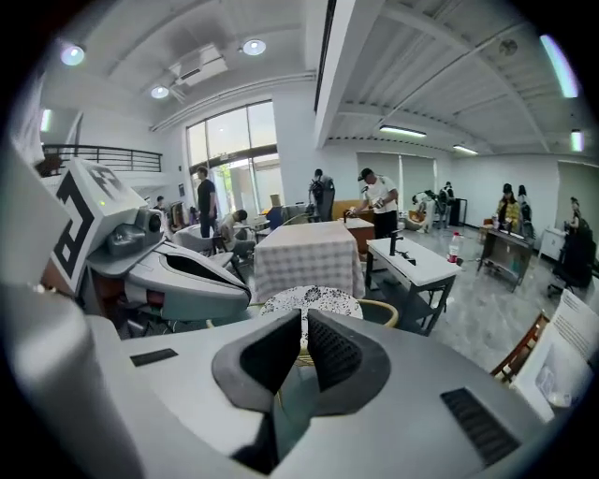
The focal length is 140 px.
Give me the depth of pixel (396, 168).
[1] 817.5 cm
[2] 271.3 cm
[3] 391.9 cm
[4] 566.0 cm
[3] 391.9 cm
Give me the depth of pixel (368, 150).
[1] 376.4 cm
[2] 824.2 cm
[1] 376.4 cm
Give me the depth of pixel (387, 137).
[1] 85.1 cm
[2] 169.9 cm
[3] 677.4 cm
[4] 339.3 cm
[4] 339.3 cm
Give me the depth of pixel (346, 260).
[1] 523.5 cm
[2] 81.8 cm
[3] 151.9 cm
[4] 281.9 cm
[2] 81.8 cm
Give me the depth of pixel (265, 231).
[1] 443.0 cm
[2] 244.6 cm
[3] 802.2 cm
[2] 244.6 cm
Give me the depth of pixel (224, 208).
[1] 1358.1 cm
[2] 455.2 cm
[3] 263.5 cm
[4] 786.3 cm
[2] 455.2 cm
